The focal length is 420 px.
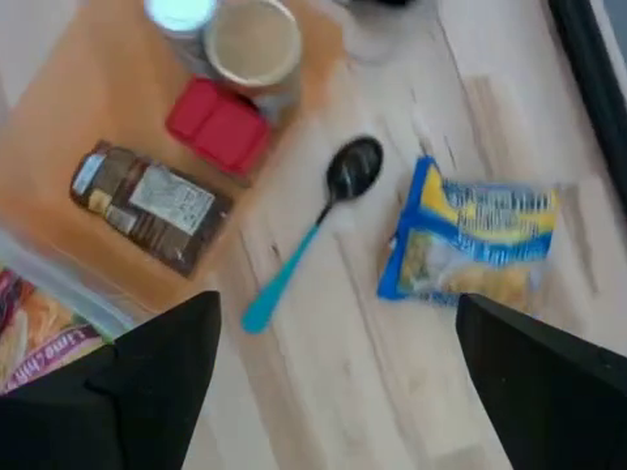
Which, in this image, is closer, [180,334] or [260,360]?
[180,334]

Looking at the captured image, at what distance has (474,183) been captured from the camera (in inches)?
15.09

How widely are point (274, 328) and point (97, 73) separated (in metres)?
0.278

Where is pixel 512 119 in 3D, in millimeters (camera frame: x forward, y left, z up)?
(385, -178, 103)

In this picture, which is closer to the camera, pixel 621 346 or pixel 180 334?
pixel 180 334

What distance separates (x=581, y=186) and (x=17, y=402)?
44.1 centimetres

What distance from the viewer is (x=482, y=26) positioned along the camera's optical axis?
38.6 centimetres

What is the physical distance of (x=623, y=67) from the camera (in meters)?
0.377

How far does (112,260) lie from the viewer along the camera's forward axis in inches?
14.63

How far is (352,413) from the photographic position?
37.5 cm

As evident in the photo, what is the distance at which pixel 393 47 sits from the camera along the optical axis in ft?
1.260

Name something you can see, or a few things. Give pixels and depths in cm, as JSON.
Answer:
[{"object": "blue-handled spoon", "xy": [320, 223], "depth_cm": 37.1}, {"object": "brown packet", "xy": [150, 203], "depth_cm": 36.3}]

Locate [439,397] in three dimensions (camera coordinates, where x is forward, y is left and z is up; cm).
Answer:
(37.8, -11.1, -14.4)

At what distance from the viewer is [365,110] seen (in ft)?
1.254

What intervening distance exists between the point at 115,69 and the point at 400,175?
0.895 ft

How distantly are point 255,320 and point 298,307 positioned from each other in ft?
0.129

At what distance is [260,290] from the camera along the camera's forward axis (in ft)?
1.231

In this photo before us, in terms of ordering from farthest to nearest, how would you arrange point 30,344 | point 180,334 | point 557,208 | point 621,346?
point 621,346
point 557,208
point 30,344
point 180,334
